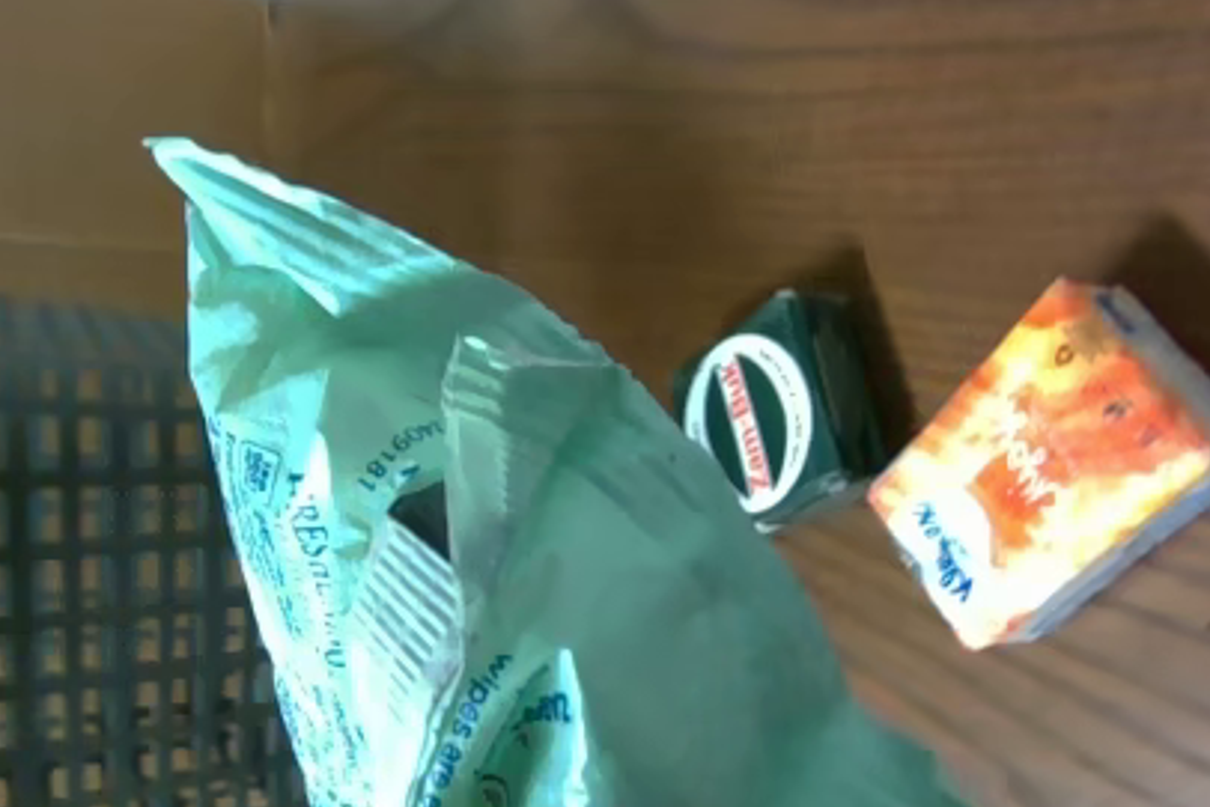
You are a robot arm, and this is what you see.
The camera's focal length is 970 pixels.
Q: I need the width of the orange-and-white packet at (1089, 439).
A: 2.1 inches
Q: What distance separates the mint-green packet at (564, 701) from the camera?
A: 2.4 inches
Q: So how far away from us is the orange-and-white packet at (1089, 439) in this picture?
A: 8.0 inches
Q: What length does the orange-and-white packet at (1089, 439) have?
A: 3.0 inches
